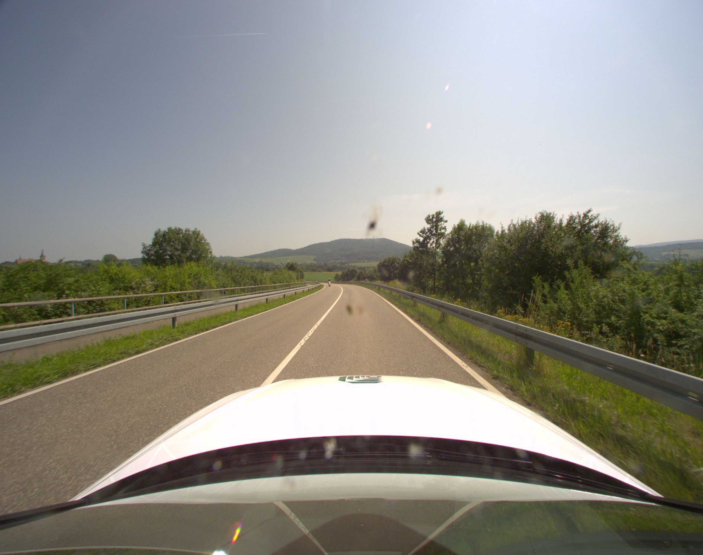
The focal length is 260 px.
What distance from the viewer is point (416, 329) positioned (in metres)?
7.34

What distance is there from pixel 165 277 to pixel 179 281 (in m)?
0.92

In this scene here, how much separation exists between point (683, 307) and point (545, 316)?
7.57 ft

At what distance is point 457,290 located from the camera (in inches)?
731

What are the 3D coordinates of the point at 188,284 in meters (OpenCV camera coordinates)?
(-10.17, 0.50, 15.91)

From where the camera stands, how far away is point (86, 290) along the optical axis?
10267 mm

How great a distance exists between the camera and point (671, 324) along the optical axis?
4.56m

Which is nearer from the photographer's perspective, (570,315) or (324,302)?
(570,315)

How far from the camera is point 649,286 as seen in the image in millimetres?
5711

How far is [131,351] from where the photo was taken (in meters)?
5.41

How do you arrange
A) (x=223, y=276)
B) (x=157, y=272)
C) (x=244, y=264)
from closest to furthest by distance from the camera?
1. (x=157, y=272)
2. (x=223, y=276)
3. (x=244, y=264)

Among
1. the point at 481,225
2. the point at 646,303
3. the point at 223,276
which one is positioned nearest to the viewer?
the point at 646,303

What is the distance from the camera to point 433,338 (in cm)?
619

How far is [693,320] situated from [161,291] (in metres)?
18.5

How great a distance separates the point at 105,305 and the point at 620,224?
759 inches

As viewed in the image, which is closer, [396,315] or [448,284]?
[396,315]

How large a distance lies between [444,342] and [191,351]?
17.7 feet

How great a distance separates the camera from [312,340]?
6.36 metres

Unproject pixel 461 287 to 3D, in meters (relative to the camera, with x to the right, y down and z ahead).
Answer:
(7.69, 0.84, 19.29)

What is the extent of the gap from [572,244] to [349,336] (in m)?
8.18

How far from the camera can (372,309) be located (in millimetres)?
12267

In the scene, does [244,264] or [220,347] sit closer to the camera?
[220,347]

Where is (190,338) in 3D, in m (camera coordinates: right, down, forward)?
(-4.28, 1.59, 6.77)
